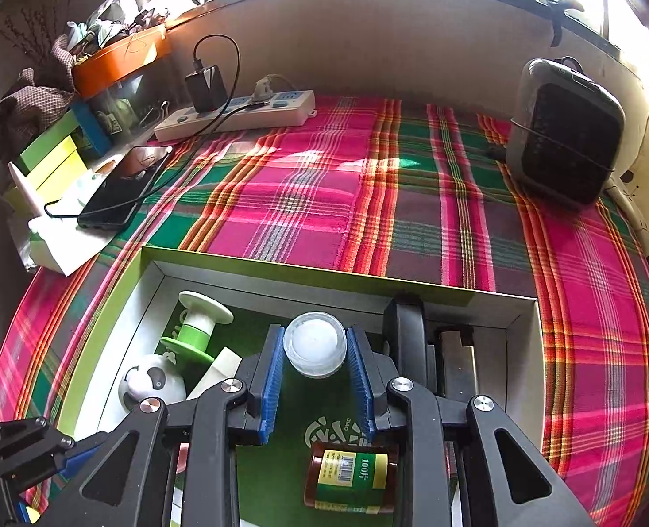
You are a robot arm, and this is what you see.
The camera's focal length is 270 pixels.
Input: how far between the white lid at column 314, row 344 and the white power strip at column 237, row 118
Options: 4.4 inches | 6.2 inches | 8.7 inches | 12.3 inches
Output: 12.3 inches
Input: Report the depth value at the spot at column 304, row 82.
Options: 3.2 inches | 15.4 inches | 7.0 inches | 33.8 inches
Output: 15.4 inches
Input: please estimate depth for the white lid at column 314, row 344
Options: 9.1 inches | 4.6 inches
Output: 4.6 inches
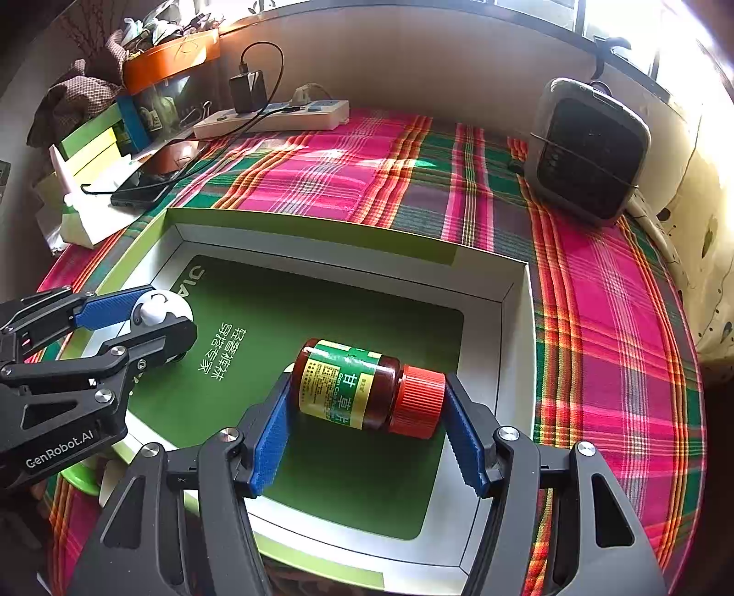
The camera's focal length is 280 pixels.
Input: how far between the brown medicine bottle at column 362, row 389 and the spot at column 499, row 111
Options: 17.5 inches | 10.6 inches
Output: 17.5 inches
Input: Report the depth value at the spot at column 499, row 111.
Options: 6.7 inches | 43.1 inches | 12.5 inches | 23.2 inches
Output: 12.5 inches
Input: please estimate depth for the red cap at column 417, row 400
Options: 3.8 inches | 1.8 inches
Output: 3.8 inches
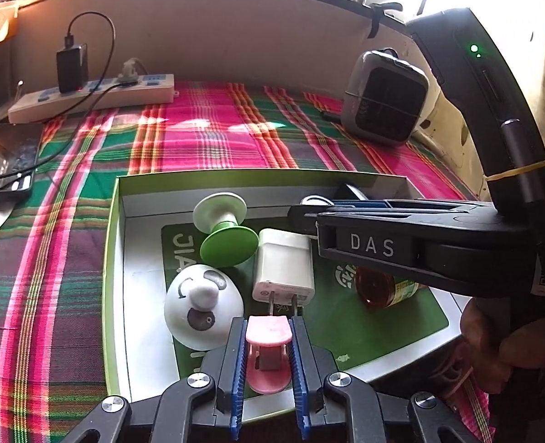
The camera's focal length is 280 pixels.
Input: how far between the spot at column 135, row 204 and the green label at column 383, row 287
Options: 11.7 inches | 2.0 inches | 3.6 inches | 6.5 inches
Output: 6.5 inches
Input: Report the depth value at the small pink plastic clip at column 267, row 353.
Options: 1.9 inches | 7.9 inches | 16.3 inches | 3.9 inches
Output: 3.9 inches
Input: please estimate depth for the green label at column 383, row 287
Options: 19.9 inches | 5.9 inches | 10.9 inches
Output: 5.9 inches
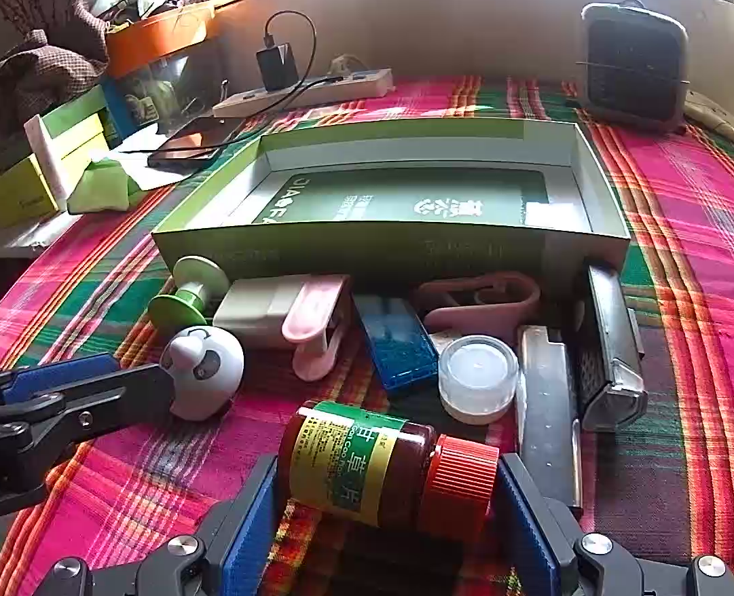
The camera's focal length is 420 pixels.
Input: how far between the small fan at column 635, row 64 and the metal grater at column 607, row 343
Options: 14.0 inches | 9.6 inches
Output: 14.0 inches
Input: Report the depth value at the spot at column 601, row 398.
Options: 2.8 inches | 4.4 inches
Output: 4.4 inches
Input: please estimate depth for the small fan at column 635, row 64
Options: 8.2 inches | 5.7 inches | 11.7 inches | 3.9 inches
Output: 11.7 inches
